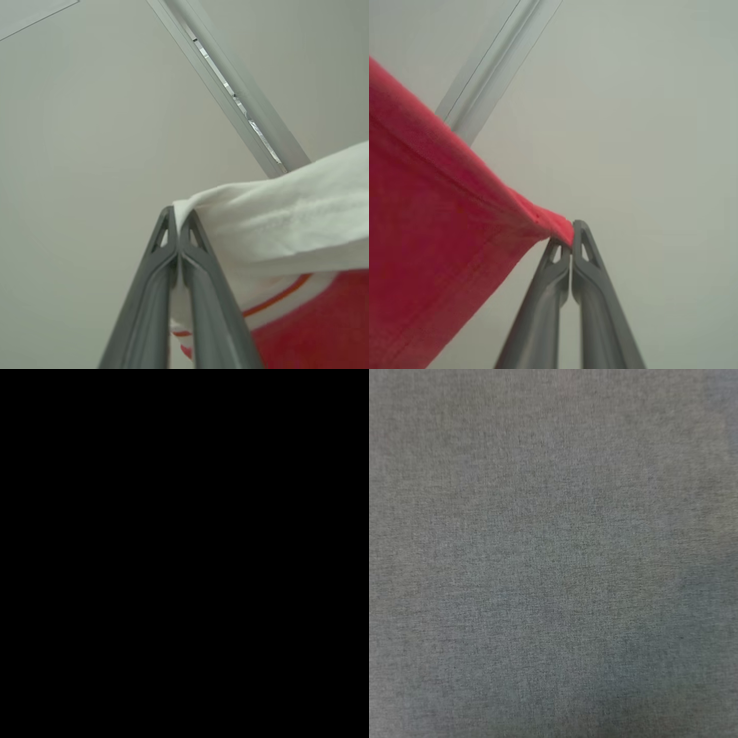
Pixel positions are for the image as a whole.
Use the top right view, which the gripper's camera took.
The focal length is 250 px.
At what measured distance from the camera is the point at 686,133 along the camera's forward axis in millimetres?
388

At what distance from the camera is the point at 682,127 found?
1.274ft

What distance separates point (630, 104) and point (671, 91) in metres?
0.067

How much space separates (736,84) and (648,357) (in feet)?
1.487

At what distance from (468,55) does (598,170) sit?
10.46 inches

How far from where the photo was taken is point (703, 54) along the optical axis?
1.289ft

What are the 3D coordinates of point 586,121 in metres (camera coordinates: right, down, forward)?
(0.051, -0.096, 0.392)

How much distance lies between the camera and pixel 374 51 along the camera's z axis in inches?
15.77

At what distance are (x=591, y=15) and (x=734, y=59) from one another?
0.765 feet

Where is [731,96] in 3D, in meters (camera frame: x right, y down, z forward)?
(0.276, -0.137, 0.388)

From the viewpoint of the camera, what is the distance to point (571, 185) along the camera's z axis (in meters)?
0.387

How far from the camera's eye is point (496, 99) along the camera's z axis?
39.7 centimetres

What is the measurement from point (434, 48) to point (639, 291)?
0.486m

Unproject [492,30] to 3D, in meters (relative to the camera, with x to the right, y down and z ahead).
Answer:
(-0.092, -0.234, 0.405)

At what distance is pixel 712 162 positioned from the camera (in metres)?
0.385

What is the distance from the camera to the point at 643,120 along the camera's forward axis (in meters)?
0.391

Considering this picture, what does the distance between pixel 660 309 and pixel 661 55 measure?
1.294 ft

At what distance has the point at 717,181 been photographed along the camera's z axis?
1.256 feet
